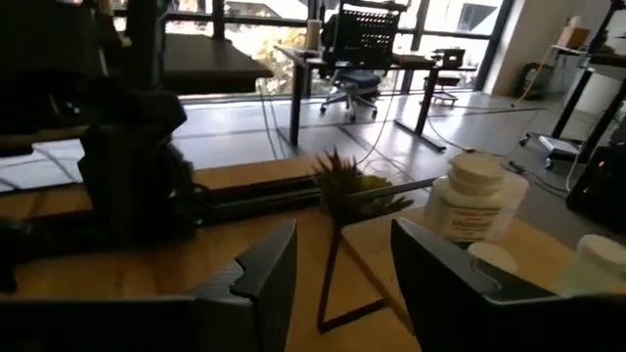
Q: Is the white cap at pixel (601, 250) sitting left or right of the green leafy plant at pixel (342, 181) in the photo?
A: right
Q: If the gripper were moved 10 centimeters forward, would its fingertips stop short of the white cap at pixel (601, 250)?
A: no
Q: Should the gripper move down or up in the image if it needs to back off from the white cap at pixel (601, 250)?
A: up
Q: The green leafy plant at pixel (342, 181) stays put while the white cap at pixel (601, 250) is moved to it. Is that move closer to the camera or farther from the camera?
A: farther
